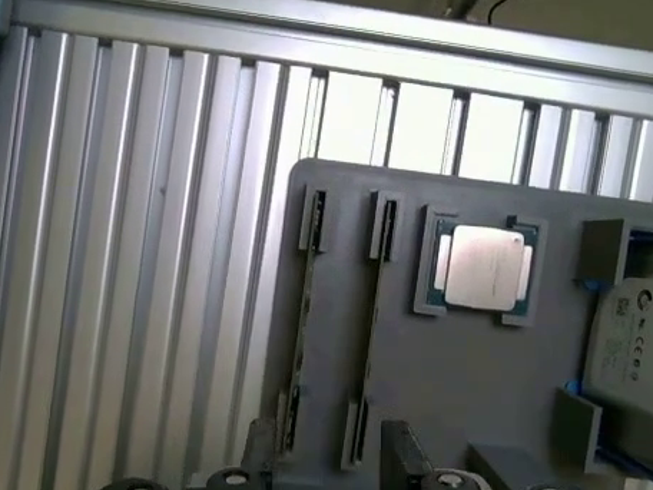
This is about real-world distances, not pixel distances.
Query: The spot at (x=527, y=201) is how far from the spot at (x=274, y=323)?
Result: 15.4 cm.
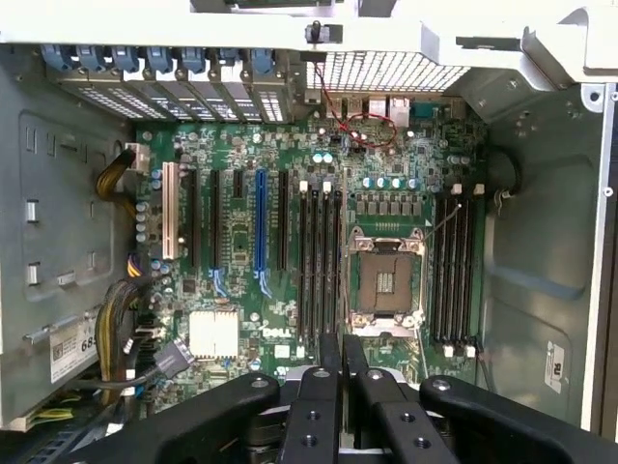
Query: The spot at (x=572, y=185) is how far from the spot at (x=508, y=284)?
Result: 10.8 cm.
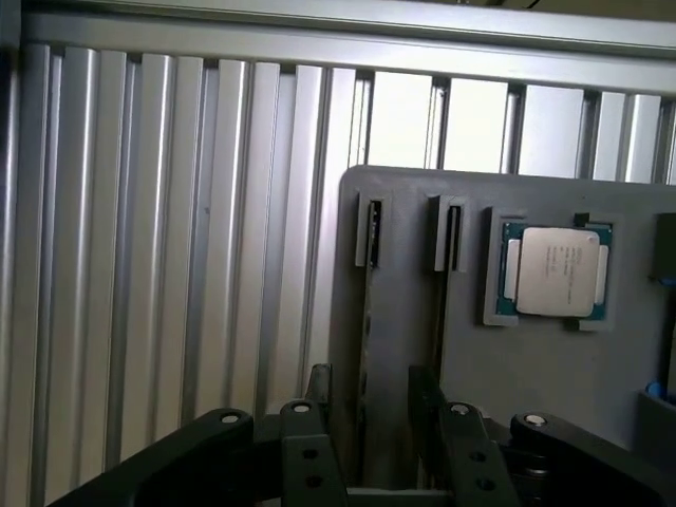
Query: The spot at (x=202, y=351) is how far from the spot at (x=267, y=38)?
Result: 16.8 cm.
